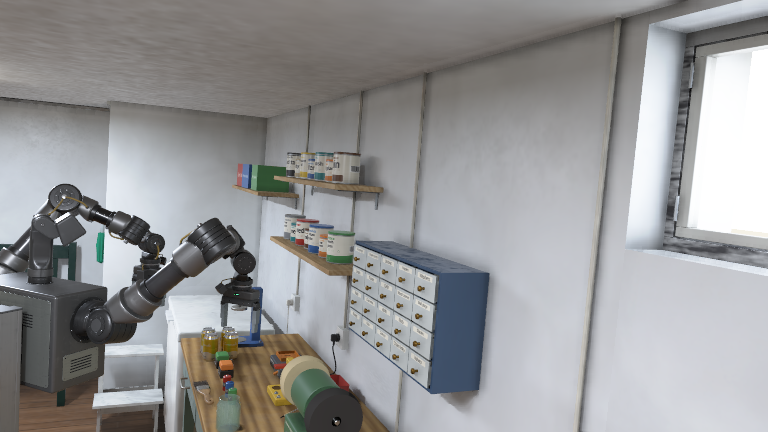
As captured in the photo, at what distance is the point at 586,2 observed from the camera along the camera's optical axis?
107.0 cm

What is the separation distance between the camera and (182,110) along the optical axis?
3937 mm

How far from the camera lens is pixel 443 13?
1212 mm

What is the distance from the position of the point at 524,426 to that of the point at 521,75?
85.9 centimetres

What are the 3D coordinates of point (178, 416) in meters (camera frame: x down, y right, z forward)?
(1.078, -1.105, 3.096)

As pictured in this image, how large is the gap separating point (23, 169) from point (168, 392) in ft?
6.751

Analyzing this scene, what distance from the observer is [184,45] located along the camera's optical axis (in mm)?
1764

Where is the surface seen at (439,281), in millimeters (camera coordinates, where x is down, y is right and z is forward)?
(168, 142, 1478)

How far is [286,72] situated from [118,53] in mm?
575

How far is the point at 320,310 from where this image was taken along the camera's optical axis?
285.3cm

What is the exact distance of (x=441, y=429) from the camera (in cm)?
173.1

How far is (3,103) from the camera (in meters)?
4.144

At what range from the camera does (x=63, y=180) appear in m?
4.342

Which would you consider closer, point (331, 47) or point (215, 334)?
point (331, 47)

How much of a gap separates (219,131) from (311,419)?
9.259 ft

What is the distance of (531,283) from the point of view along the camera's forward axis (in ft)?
4.511

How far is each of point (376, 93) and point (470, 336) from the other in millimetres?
1157

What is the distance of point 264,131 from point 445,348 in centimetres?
302.0

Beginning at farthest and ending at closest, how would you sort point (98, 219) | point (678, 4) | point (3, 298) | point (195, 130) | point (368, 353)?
point (195, 130), point (368, 353), point (98, 219), point (3, 298), point (678, 4)

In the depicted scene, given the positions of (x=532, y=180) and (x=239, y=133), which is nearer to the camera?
(x=532, y=180)

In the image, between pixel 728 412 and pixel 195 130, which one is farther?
pixel 195 130

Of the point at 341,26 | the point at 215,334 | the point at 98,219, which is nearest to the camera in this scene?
the point at 341,26

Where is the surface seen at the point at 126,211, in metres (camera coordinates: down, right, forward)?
(-0.030, -1.725, 3.857)
